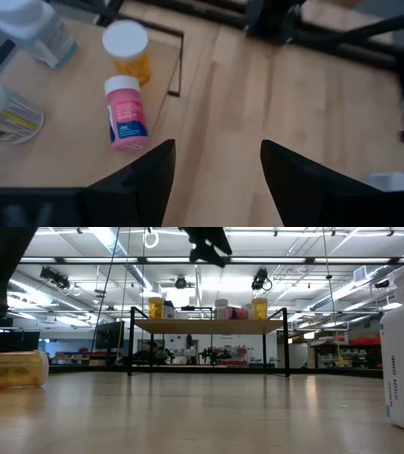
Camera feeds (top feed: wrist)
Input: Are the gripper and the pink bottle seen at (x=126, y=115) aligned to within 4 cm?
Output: No.
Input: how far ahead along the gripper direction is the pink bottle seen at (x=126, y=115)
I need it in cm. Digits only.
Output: 9.9
